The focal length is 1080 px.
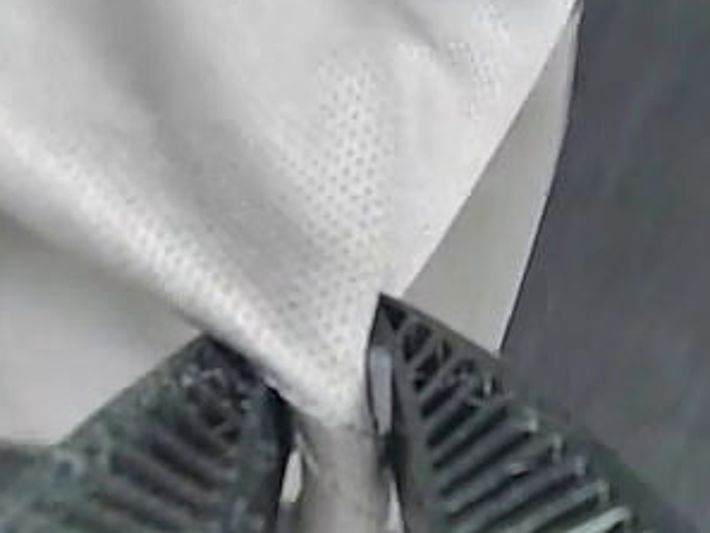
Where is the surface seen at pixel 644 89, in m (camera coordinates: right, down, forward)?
(0.052, -0.031, 0.191)

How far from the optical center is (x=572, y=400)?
0.215 metres

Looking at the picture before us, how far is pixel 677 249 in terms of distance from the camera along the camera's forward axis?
202 mm

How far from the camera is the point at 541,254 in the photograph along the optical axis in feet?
0.667

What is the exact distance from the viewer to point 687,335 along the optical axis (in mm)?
208

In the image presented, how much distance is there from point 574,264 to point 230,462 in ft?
0.374

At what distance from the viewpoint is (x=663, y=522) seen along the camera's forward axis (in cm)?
9.4

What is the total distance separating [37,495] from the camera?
9.7cm

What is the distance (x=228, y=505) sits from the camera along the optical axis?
0.099 metres

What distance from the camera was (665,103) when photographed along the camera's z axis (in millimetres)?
192

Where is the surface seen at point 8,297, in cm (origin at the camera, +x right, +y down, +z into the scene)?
(-6.1, 0.5, 19.4)

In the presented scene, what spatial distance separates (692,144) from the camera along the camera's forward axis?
19.4cm

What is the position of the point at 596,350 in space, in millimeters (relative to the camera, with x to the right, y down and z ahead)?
(46, 16, 210)

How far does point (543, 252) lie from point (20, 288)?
94 mm
